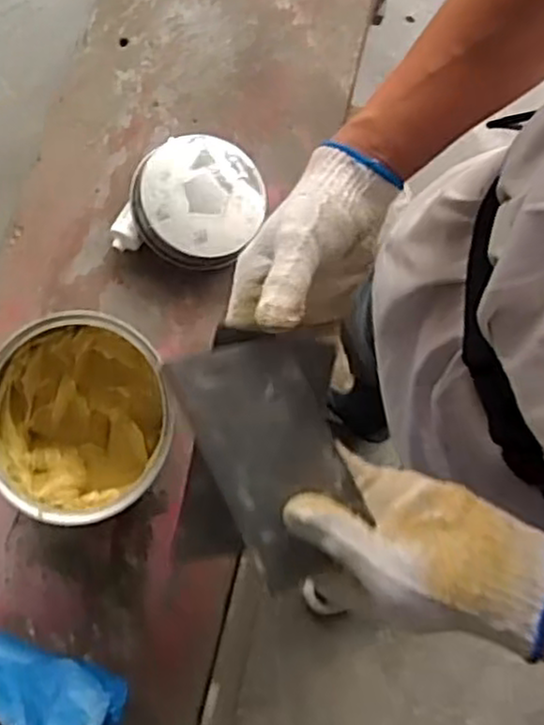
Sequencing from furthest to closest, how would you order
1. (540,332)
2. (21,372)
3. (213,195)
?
1. (213,195)
2. (21,372)
3. (540,332)

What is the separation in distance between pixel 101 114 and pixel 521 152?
0.467 m

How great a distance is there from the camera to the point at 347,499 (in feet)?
1.450

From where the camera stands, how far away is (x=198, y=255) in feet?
2.240

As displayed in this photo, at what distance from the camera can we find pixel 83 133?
2.376 ft

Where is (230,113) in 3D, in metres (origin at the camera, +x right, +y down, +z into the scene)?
(-0.044, -0.277, 0.754)

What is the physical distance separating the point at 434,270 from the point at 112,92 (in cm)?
42.9

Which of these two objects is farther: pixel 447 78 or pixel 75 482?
pixel 75 482

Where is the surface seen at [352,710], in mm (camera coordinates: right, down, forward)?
(116, 558, 1414)

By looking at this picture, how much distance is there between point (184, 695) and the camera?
0.703 m

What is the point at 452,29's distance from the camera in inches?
16.93

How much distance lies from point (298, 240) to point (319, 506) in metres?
0.147

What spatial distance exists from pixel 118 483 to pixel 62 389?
0.100 metres

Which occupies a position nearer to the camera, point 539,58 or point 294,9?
point 539,58

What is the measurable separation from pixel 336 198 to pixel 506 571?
0.212 metres

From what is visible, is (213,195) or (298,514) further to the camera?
(213,195)

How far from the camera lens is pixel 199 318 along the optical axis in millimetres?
724

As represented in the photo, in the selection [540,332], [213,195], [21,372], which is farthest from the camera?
[213,195]

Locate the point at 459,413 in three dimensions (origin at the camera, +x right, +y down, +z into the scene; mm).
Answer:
(119, 27, 516)

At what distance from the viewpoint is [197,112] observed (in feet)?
2.451

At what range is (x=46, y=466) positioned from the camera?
62.7cm

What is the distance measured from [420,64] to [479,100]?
0.043 meters

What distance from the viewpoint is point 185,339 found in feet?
2.340
